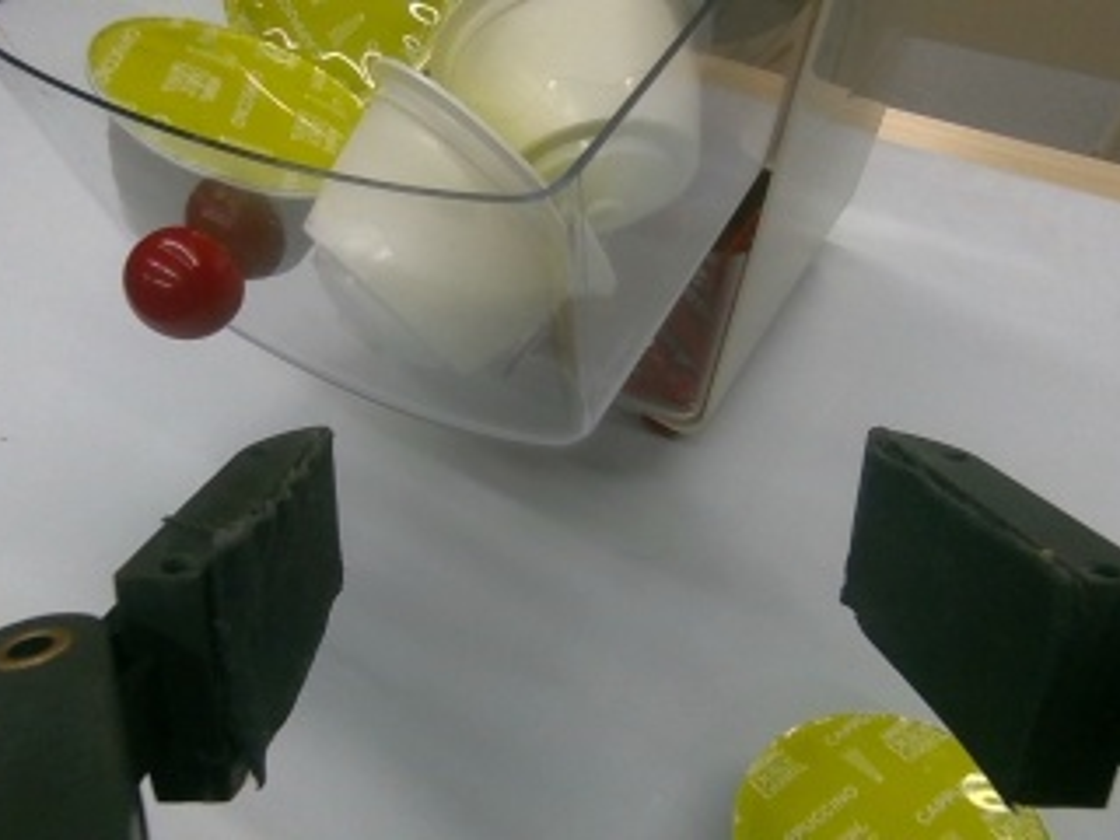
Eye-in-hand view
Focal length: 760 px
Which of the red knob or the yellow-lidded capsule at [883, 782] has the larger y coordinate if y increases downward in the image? the yellow-lidded capsule
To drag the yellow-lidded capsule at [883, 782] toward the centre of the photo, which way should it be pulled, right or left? left
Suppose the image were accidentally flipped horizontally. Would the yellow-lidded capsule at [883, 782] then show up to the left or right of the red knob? left
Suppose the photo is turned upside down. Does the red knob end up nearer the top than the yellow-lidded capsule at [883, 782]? no
